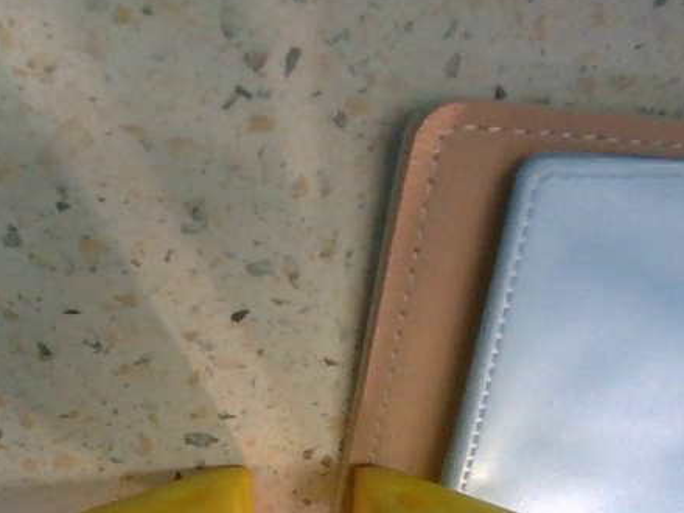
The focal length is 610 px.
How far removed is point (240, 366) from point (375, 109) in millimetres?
37

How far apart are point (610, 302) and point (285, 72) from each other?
0.166 feet

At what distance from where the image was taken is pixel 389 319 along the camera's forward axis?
0.08 metres

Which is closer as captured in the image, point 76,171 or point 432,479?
point 76,171

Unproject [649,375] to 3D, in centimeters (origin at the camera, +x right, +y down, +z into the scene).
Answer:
(4.3, 1.7, 8.7)

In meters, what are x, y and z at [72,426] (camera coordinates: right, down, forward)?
(-0.036, 0.023, 0.077)

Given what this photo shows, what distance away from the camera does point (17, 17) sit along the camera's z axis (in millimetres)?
59

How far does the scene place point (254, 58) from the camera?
0.07 metres

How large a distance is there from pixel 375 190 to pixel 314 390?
3.0 centimetres

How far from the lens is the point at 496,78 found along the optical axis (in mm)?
74

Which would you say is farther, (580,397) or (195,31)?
(580,397)

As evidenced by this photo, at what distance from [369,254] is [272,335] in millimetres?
17

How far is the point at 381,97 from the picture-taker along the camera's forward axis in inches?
2.82

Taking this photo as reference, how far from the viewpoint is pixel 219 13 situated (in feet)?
0.21

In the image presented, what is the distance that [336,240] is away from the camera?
77 mm

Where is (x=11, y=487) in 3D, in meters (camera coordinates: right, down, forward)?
(-0.045, 0.032, 0.078)

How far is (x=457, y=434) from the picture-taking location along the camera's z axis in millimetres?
85

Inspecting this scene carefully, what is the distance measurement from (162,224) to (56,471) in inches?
1.53

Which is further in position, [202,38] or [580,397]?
[580,397]

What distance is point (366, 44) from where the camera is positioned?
0.226ft

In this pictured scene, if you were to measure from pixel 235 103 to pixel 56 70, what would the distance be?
19mm
